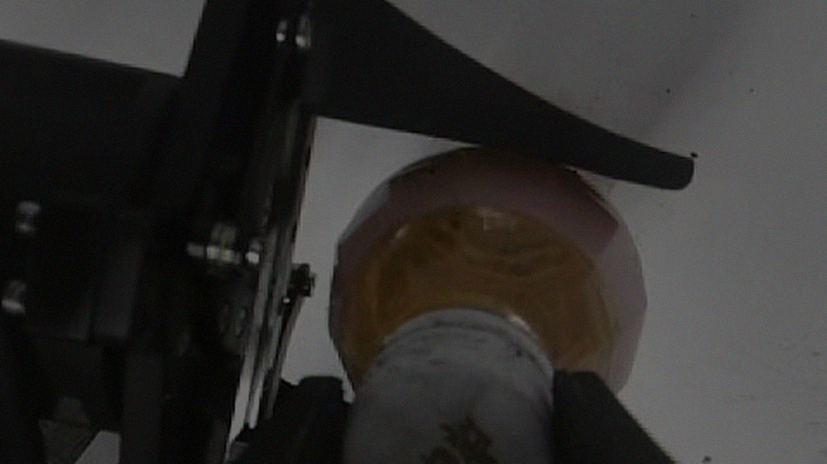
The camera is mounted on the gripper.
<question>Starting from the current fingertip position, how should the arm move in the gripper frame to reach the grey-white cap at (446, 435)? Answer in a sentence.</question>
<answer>The fingertips need to go 0.1 cm to the left, 0.7 cm up and 0.8 cm back.</answer>
